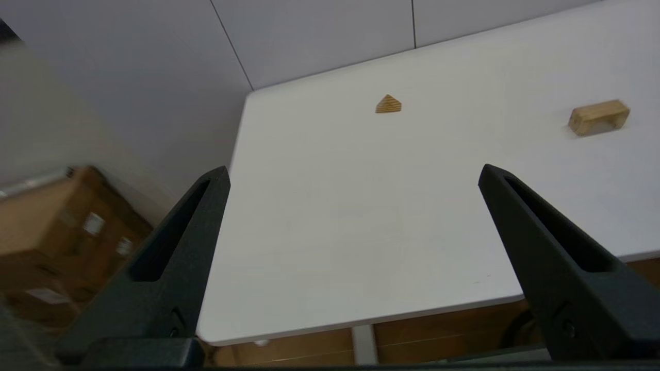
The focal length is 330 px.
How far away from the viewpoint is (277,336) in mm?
407

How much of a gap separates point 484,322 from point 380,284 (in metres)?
0.757

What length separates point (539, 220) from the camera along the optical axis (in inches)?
3.73

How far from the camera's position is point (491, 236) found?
1.362 ft

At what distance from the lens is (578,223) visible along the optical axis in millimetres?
399

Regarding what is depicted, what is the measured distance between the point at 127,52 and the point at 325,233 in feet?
2.095

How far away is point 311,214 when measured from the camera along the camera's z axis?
506 mm

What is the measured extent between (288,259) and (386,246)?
136 mm

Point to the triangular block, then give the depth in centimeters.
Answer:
(389, 104), 62.7 centimeters

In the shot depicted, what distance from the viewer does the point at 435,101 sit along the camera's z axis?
2.036 ft

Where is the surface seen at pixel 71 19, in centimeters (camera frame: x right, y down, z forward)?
(-54.4, -35.3, 68.1)

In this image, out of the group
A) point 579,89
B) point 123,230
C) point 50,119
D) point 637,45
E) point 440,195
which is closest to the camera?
point 440,195

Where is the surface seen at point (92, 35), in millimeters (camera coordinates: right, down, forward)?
(-521, -332, 706)

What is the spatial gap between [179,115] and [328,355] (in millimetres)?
838

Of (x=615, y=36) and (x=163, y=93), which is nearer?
(x=615, y=36)

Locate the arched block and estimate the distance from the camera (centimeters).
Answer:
(598, 117), 46.2 centimeters

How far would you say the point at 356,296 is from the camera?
15.91 inches

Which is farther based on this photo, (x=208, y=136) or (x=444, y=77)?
(x=208, y=136)

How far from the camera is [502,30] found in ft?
2.389
